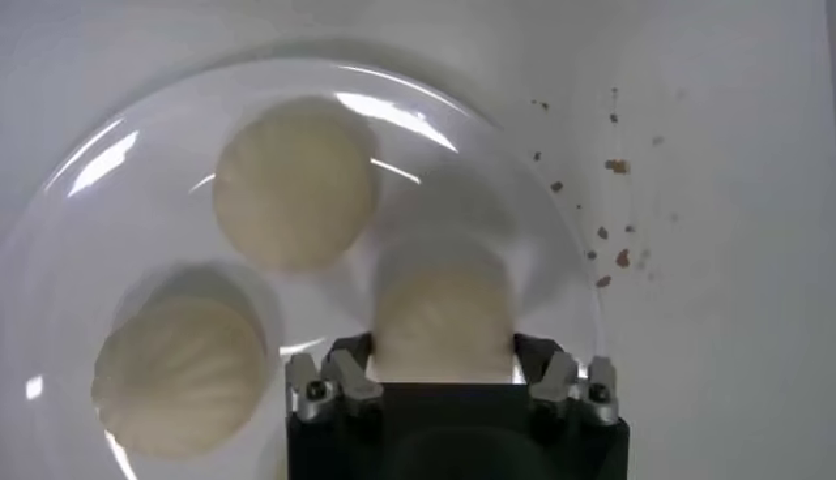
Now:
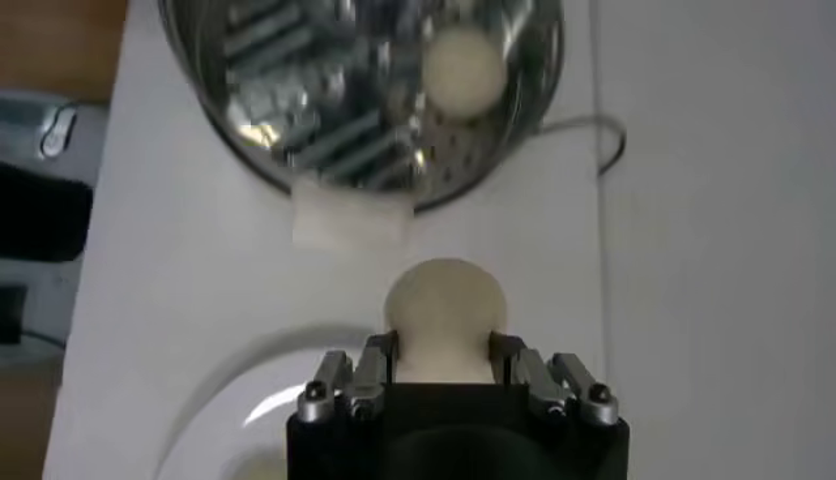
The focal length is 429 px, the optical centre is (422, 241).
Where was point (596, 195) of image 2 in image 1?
out of view
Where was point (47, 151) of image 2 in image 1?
out of view
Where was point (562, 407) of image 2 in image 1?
on the gripper
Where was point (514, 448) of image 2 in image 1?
on the gripper
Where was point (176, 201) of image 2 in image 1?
out of view
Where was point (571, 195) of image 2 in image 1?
out of view
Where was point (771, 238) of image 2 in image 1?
out of view
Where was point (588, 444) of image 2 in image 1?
on the gripper
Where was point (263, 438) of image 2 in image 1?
[185, 248]
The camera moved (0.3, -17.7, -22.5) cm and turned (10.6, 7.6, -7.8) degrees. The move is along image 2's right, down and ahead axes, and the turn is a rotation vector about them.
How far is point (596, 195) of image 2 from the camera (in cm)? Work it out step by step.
In image 1: out of view, so can't triangulate
Depth by eye ≈ 57.1 cm
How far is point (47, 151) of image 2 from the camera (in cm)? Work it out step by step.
In image 1: out of view, so can't triangulate
Depth by eye ≈ 87.5 cm
